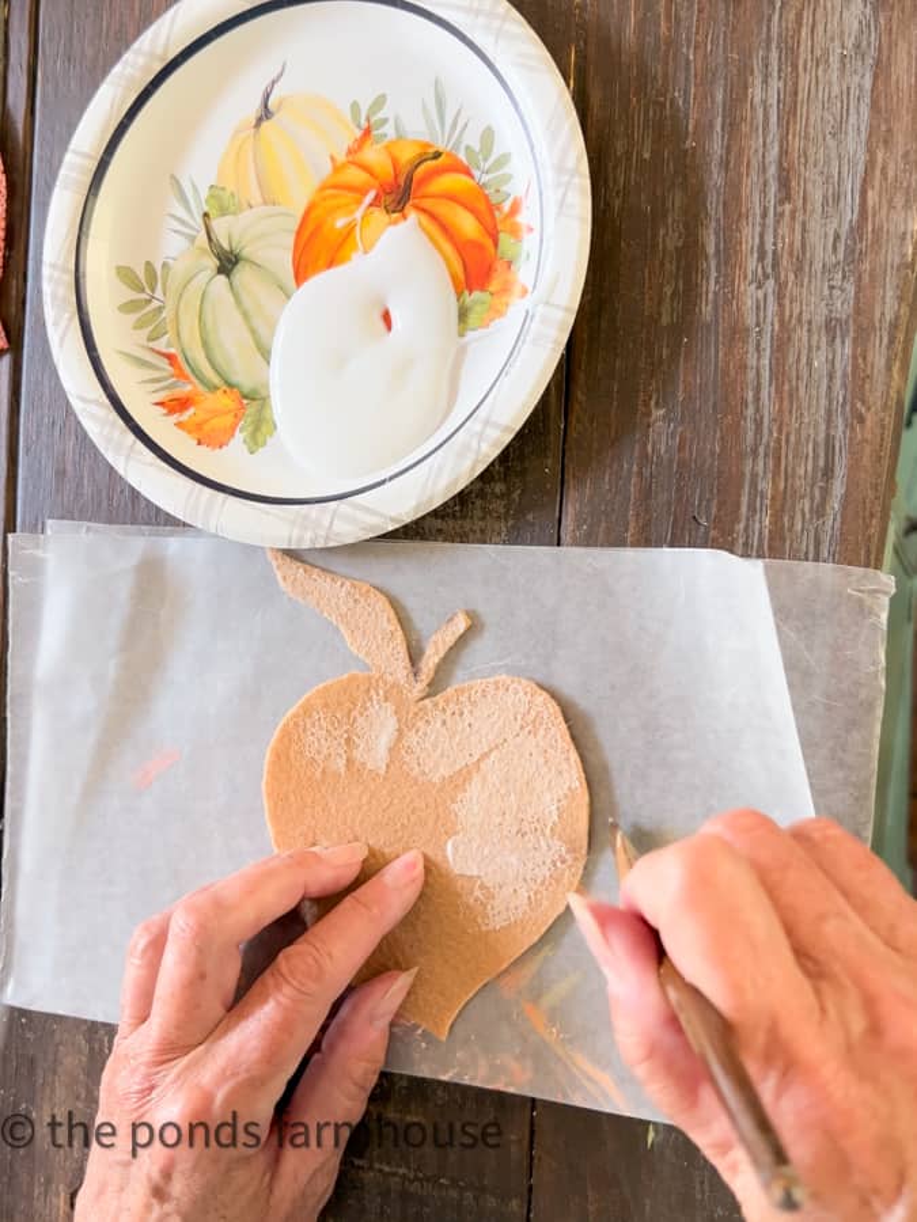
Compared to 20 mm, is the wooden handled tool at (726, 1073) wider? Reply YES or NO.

NO

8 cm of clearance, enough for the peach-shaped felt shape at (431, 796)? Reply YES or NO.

NO

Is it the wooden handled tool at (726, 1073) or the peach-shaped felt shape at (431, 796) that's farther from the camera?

The peach-shaped felt shape is the farther one.

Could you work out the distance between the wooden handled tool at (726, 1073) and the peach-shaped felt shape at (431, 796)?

roughly 17.9 cm

